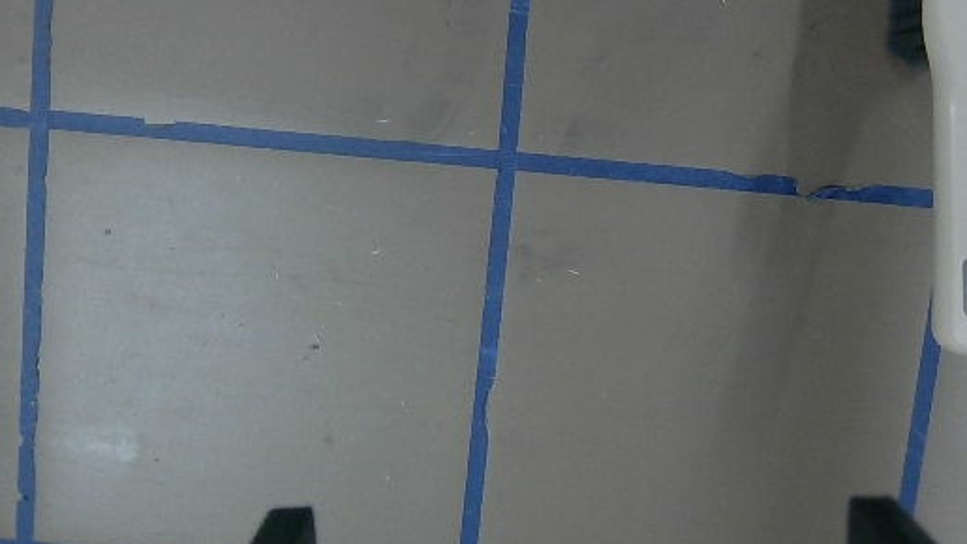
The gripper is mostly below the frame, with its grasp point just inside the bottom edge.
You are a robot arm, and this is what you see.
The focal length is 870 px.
Say the depth of the handle near x=964, y=261. No need to be exact. Answer in a sentence.
Answer: The camera sees the handle near x=964, y=261 at a depth of 15 inches.
Lateral offset direction of the handle near x=964, y=261 relative to the TCP: left or right? Answer in a sentence.
Answer: The handle near x=964, y=261 lies to the gripper's right.
Which vertical adjustment, up or down in the camera picture, aims the jaws straight at the handle near x=964, y=261? Answer in a sentence.
Answer: To aim directly at the handle near x=964, y=261, the end effector must shift, in its own camera frame, up.
